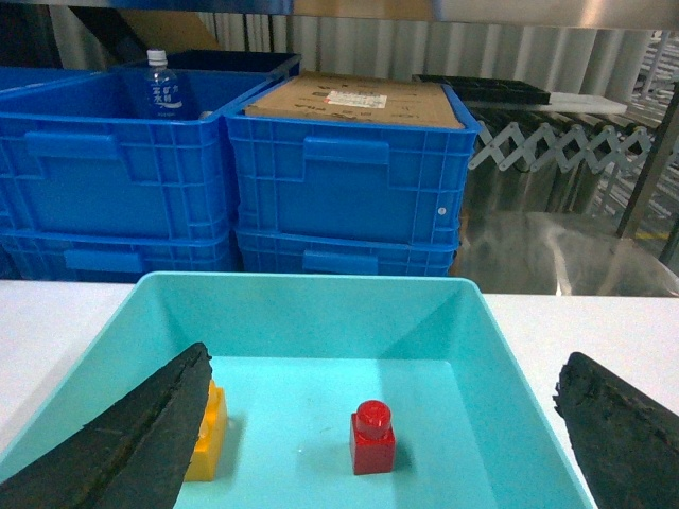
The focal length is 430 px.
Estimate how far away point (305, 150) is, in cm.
51.2
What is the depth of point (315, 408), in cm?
38.7
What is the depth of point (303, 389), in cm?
40.7
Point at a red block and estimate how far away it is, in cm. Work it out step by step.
Pixel: (372, 437)
Endpoints: (351, 437), (395, 437)
Size in the image = 395 − 351 = 44 px
Real size ≈ 3.2 cm
Depth = focal length × real size ÷ size in the image = 430 × 3.2 ÷ 44 = 31.3 cm
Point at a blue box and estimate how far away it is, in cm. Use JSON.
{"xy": [308, 308], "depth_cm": 41.5}
